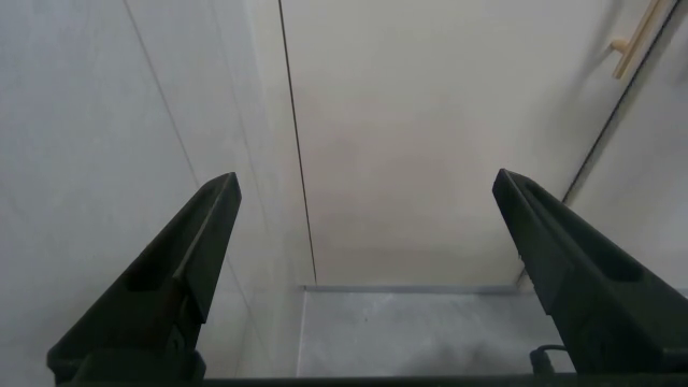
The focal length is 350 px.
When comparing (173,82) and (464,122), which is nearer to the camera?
(173,82)

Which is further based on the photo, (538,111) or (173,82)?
(538,111)

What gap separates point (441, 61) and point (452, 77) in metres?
0.024

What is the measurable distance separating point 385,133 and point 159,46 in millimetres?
286

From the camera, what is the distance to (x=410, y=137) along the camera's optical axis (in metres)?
0.435

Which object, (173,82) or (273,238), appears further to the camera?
(273,238)

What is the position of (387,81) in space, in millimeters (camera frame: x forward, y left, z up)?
(381, -49, 127)

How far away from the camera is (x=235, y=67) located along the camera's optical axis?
0.301 metres

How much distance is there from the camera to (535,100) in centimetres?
40.2

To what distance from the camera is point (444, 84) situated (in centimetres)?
38.6

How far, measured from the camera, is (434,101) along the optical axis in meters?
0.401

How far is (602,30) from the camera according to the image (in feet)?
1.140

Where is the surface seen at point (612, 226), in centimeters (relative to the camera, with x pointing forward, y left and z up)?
(56.0, -43.5, -4.6)

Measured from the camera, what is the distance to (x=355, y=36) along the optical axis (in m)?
0.346

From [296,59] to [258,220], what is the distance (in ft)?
0.578

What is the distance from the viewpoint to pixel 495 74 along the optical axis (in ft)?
1.243

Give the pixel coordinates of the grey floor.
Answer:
[409, 333]

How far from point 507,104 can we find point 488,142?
0.054 metres
